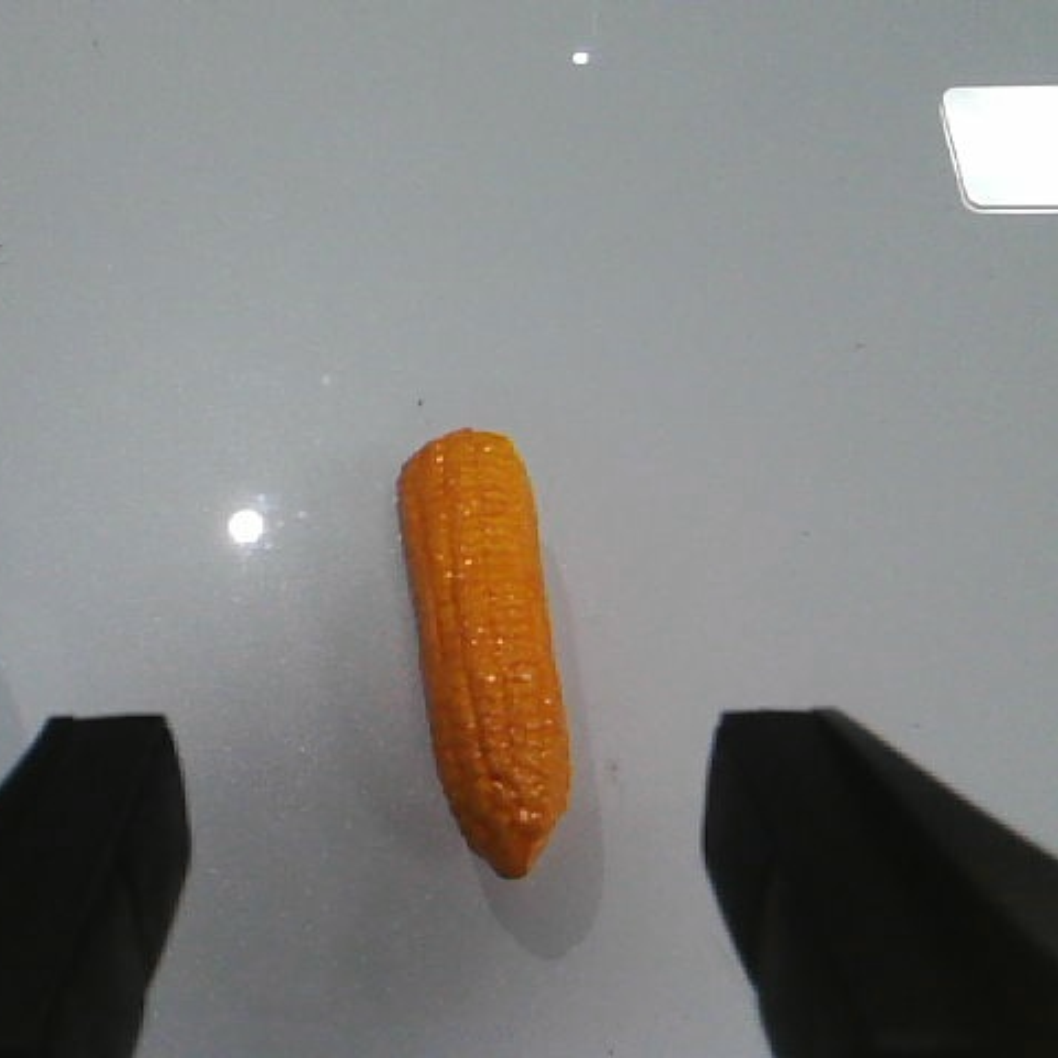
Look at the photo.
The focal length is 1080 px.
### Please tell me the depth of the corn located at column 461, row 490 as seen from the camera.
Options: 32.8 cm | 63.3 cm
32.8 cm

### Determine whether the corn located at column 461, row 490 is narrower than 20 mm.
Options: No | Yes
No

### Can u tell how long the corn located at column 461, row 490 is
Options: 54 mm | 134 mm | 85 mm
134 mm

